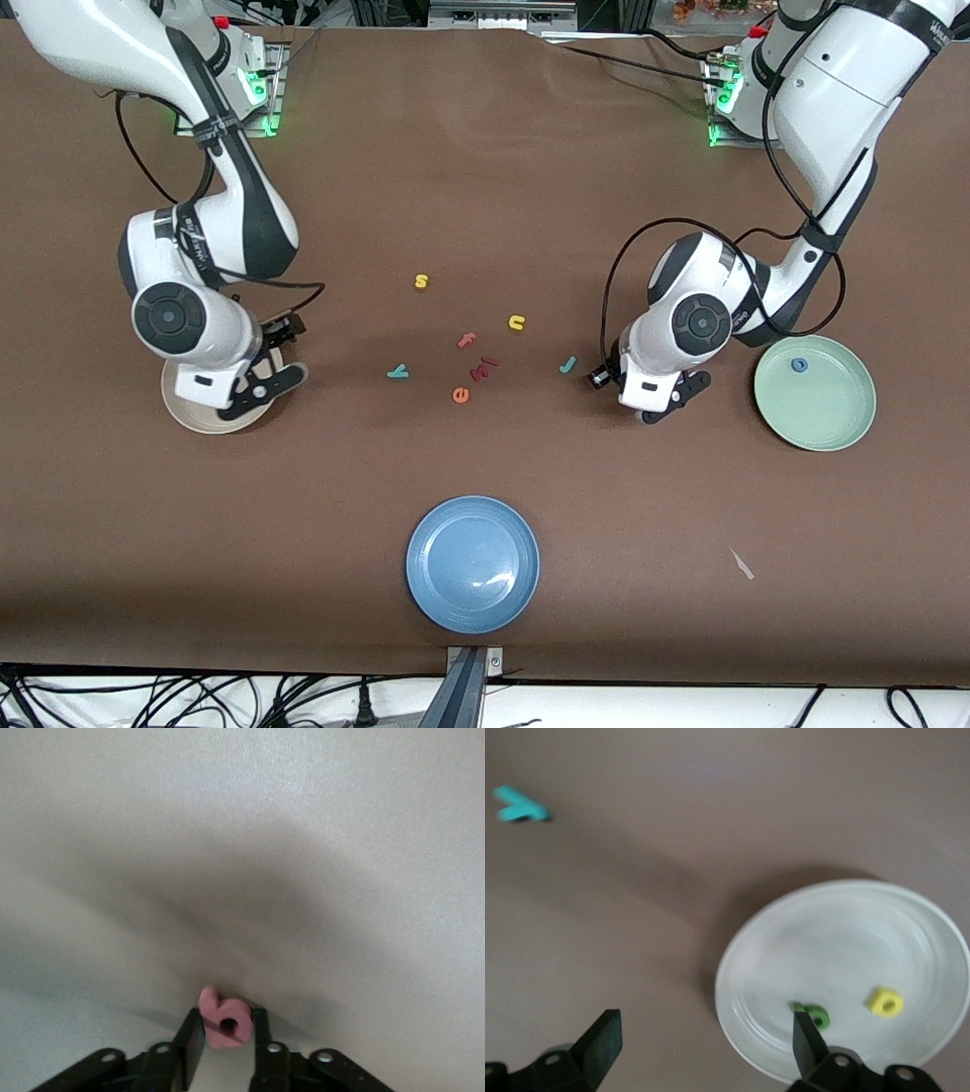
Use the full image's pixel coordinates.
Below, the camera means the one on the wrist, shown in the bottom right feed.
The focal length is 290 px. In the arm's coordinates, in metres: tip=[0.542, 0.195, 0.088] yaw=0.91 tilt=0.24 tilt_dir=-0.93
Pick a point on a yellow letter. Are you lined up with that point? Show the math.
Yellow letter: pixel (885, 1002)
Spot straight below the gripper: (722, 943)
Error right in the image ≈ 0.141 m
Error up in the image ≈ -0.049 m
Image right, in the arm's axes = (cos(yaw), sin(yaw)) = (cos(0.91), sin(0.91)) = (0.614, 0.790)
Image up, in the arm's axes = (-sin(yaw), cos(yaw)) = (-0.790, 0.614)
Move = error right * image right + error up * image up = 0.141 * (0.614, 0.790) + (-0.049) * (-0.790, 0.614) = (0.125, 0.081) m
Target = tip + move = (0.542, 0.195) + (0.125, 0.081) = (0.667, 0.276) m
Length of the move = sqrt(0.125^2 + 0.081^2) = 0.149 m
Lined up (within 0.02 m)? 0.149 >= 0.02, so no
